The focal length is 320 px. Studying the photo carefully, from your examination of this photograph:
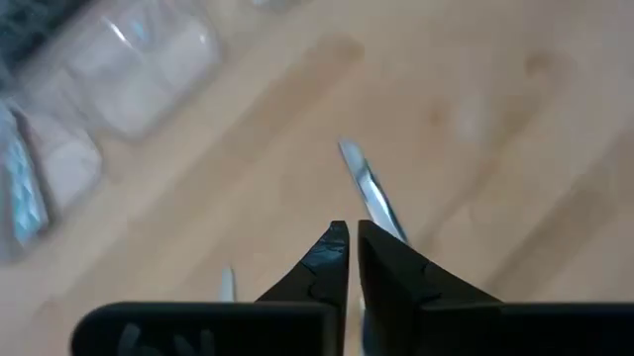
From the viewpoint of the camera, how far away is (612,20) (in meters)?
0.242

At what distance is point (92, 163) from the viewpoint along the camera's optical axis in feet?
1.055

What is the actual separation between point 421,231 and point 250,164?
0.150 meters

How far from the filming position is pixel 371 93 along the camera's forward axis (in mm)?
271

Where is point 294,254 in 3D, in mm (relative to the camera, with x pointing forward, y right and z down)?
(242, -19, 55)

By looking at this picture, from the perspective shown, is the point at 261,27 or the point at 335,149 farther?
the point at 261,27

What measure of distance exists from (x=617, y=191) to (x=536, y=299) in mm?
89

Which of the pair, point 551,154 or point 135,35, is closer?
point 551,154

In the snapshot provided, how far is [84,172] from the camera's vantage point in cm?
32.0

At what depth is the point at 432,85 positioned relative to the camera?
0.853ft

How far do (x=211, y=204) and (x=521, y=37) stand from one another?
0.948ft

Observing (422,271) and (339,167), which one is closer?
(422,271)

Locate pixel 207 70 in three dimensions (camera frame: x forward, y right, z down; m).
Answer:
(0.325, -0.114, -0.113)

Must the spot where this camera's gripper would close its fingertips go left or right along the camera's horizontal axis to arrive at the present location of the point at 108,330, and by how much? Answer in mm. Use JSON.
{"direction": "left", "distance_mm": 34}

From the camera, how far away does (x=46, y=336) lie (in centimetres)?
26.9

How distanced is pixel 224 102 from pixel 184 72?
0.067 m

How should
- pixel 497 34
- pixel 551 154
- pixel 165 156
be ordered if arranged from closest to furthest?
pixel 551 154 → pixel 497 34 → pixel 165 156

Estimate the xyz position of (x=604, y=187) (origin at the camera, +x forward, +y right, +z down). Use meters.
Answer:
(0.207, 0.186, 0.004)

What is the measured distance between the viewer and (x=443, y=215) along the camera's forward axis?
22.6 cm

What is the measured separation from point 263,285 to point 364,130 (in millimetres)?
145

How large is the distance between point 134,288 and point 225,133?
0.153 meters

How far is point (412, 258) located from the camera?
7.4cm

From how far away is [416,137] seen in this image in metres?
0.249

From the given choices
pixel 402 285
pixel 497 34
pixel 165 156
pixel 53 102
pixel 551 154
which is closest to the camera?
pixel 402 285

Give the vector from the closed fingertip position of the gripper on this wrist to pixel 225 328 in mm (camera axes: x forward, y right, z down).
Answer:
(-74, -21, -3)

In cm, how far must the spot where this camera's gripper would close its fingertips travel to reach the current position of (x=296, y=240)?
14.1

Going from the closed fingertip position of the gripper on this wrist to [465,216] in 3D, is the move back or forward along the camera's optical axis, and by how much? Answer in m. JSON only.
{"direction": "forward", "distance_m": 0.112}
